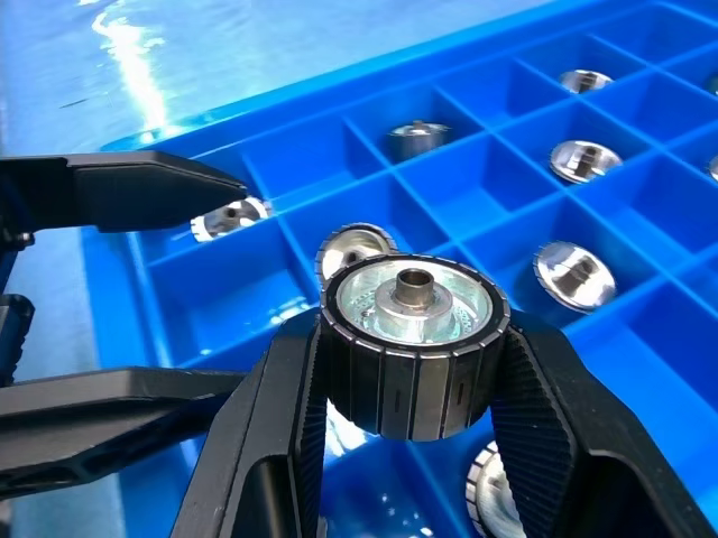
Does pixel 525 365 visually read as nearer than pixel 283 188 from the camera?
Yes

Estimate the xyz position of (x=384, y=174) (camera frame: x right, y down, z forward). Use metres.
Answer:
(0.013, -0.042, 0.193)

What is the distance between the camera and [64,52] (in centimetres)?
40.0

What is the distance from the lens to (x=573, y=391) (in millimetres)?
67

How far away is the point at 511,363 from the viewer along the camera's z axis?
81 millimetres

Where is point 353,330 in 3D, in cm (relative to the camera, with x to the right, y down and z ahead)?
(0.0, 1.1, 8.1)

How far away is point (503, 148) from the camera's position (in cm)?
20.5

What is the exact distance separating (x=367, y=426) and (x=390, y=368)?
0.016 meters

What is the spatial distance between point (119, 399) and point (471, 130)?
19.2cm

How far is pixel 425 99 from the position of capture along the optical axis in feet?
0.757

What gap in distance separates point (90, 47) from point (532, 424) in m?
0.485

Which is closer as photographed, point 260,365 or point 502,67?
point 260,365

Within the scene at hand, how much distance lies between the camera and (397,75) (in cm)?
21.7

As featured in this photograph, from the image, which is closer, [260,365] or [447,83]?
[260,365]

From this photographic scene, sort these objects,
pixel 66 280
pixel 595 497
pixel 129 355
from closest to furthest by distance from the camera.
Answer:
pixel 595 497 < pixel 129 355 < pixel 66 280

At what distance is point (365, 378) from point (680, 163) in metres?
0.189

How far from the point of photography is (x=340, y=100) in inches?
8.34

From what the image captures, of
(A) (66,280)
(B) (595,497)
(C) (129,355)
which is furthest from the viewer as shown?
(A) (66,280)

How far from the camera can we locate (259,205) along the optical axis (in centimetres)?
20.1

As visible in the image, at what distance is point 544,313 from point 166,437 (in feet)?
0.492

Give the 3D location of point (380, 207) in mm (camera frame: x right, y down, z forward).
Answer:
(12, -28, 203)

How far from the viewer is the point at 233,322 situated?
0.191m

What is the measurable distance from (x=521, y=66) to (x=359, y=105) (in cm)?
9.5
